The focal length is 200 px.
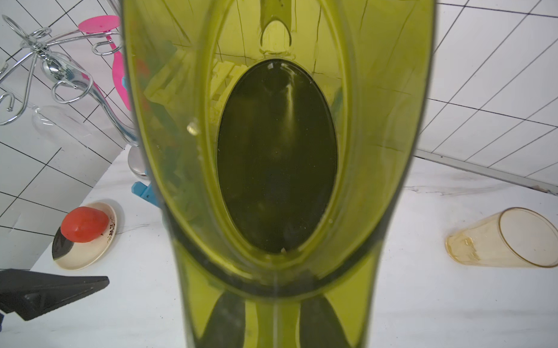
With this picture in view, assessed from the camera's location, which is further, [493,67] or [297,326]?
[493,67]

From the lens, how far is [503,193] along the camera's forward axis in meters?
0.492

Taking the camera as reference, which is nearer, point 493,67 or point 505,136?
point 493,67

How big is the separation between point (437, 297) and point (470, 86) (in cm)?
38.7

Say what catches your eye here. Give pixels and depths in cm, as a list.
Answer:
- cream round plate (86, 256): 45.7 cm

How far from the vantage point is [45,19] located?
412mm

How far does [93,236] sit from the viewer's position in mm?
459

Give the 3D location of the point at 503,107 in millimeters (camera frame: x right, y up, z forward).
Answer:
(439, 121, 402)

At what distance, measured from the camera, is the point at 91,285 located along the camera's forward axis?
0.678ft

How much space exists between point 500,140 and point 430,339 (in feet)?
1.377

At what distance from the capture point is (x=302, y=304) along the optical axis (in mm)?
90

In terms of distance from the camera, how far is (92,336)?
396mm

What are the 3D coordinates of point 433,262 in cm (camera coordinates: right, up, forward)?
(32.5, -17.3, 43.3)

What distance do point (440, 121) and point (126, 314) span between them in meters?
0.786

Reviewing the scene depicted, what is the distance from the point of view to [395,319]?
0.394m

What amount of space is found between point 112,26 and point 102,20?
0.037 m

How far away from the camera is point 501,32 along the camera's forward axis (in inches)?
12.54

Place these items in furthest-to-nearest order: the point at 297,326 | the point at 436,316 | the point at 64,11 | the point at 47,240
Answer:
the point at 47,240 > the point at 64,11 > the point at 436,316 > the point at 297,326
